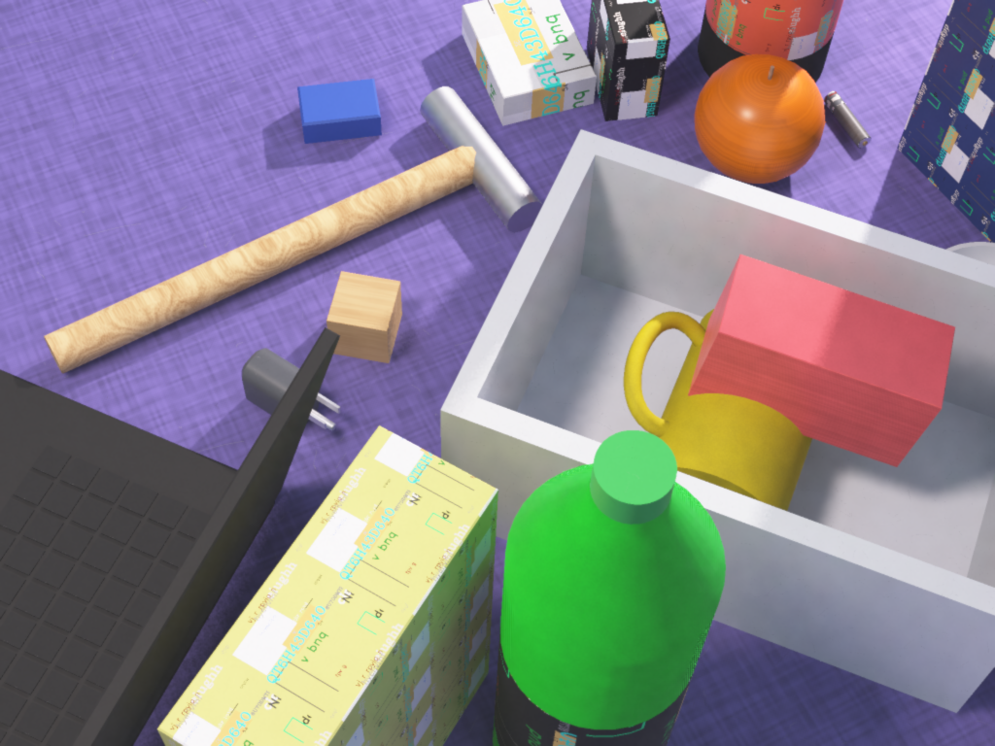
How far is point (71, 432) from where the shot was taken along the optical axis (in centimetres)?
89.5

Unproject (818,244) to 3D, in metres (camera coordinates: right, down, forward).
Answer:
(0.178, -0.071, 0.860)

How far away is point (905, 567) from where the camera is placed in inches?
29.33

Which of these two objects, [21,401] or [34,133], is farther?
[34,133]

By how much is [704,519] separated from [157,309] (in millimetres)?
434

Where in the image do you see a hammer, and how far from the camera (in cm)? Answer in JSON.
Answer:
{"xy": [315, 234], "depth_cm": 95.9}

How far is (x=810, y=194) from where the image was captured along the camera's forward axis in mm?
1014

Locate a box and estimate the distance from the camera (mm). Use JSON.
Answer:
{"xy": [628, 55], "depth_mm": 990}

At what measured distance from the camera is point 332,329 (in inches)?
36.13

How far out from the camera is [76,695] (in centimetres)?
81.2

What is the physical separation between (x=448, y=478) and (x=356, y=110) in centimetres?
42.6

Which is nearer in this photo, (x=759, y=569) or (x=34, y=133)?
(x=759, y=569)

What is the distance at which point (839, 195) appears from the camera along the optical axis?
1014mm

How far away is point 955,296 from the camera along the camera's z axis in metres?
0.85

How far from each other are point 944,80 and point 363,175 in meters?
0.37

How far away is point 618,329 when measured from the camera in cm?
95.2

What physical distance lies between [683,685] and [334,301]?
355 millimetres

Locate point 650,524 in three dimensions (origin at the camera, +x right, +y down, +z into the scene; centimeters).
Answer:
(5.5, 5.5, 56.2)

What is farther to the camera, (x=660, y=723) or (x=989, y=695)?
(x=989, y=695)
